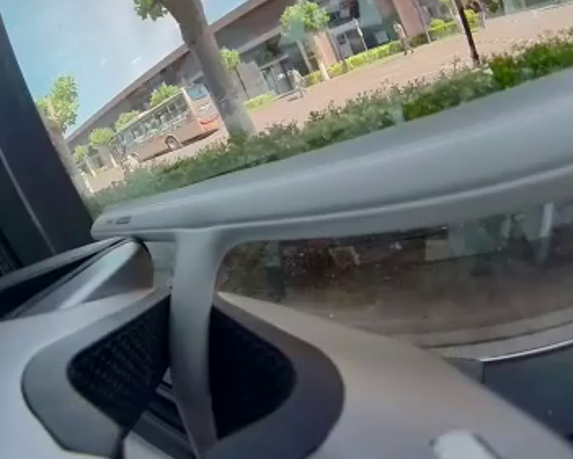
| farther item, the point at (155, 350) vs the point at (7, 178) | point at (7, 178) |
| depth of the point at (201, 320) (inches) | 3.9 |
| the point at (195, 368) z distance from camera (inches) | 3.9 |
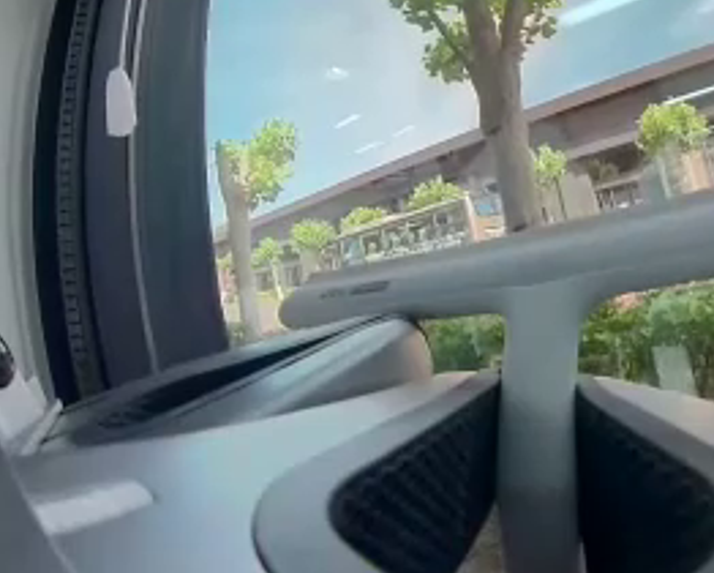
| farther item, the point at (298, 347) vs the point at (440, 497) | point at (298, 347) |
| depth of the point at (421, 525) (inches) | 3.3 |
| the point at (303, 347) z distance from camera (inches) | 5.0 |
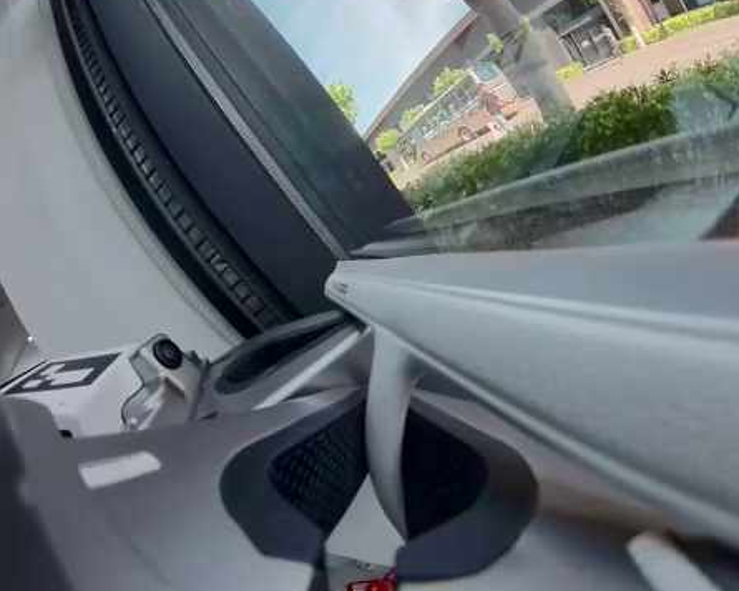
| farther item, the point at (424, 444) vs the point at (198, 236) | point at (198, 236) |
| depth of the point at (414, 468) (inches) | 3.4 |
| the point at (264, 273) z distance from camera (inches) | 7.3 |
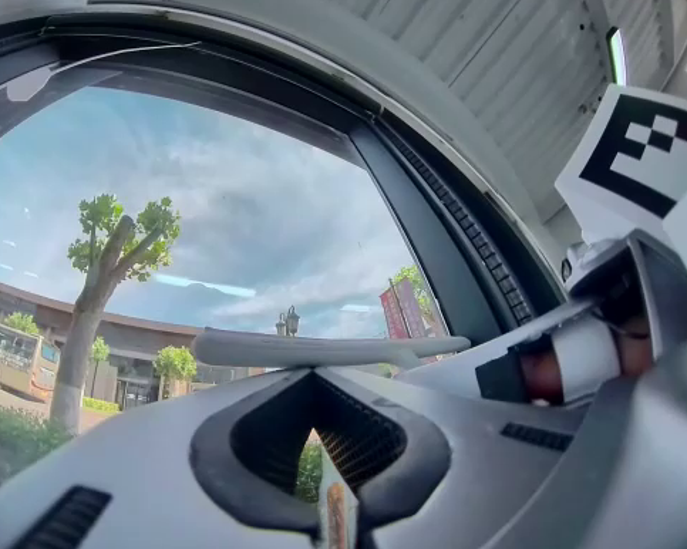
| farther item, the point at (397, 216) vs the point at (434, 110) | point at (434, 110) |
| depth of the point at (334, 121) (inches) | 17.5 |
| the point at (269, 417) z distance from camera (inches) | 2.9 |
